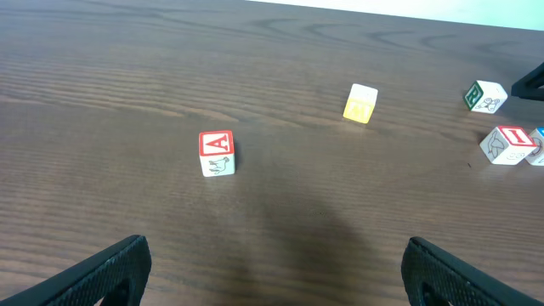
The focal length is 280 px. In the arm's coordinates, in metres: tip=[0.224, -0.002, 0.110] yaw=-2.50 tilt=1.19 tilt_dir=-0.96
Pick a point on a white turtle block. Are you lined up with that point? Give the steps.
White turtle block: at (486, 96)
Where the gripper would land if lowered straight down: below the image
Offset right in the image ≈ 0.273 m
Offset up in the image ≈ 0.243 m
Image right, in the arm's axes = (cos(yaw), sin(yaw)) = (cos(-2.50), sin(-2.50)) = (-0.801, -0.598)
Image up, in the arm's axes = (-sin(yaw), cos(yaw)) = (0.598, -0.801)
Move = offset right × image right + offset up × image up = 0.273 × (-0.801, -0.598) + 0.243 × (0.598, -0.801) = (-0.073, -0.358) m
Target = tip + move = (0.224, -0.002) + (-0.073, -0.358) = (0.151, -0.360) m
Length of the move = √((-0.073)² + (-0.358)²) = 0.365 m
Lined up (within 0.02 m)? 0.365 ≥ 0.02, so no
